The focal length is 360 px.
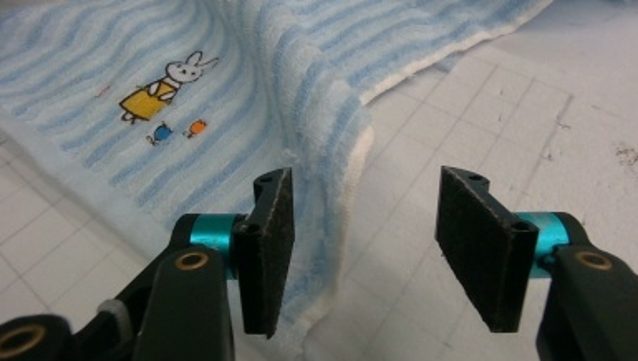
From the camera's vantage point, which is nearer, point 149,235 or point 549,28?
point 149,235

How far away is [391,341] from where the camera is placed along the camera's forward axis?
116 millimetres

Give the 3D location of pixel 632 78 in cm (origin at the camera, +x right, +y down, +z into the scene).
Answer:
(16.2, -5.3, 18.0)

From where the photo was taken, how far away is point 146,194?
0.504ft

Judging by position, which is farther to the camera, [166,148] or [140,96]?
[140,96]

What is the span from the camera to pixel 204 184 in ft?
0.508

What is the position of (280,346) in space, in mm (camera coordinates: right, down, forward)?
(-12, 54, 116)

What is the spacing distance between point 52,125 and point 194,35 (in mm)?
89

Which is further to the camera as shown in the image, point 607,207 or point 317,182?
point 607,207

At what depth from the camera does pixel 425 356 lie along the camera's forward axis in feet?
0.371

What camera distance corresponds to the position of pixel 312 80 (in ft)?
0.442

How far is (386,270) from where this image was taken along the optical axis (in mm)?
130

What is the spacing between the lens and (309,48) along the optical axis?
0.148 metres

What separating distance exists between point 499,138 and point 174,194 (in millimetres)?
146

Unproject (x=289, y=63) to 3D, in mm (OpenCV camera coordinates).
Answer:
(-12, -47, 146)

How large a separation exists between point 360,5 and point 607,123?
0.501ft

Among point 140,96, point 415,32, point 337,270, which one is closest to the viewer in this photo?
point 337,270

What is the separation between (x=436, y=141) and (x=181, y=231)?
0.402ft

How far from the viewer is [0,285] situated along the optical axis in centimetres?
13.4

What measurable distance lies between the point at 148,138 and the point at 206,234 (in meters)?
0.116

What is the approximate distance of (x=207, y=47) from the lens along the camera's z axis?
0.677ft

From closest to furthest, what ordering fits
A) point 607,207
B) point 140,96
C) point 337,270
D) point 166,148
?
point 337,270
point 607,207
point 166,148
point 140,96

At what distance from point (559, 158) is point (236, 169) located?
142 millimetres
